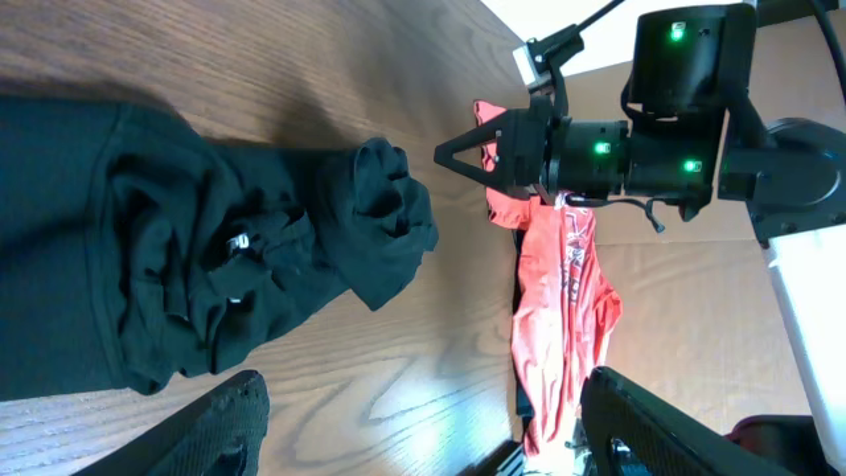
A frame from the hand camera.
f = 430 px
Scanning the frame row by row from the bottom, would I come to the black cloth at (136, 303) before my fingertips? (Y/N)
N.
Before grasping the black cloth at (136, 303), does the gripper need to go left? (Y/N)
Y
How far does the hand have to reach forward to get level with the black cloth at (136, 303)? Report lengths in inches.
Estimated 5.2 in.
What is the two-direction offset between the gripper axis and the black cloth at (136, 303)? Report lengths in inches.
It's 6.5 in to the left and 2.7 in down in the gripper's frame.
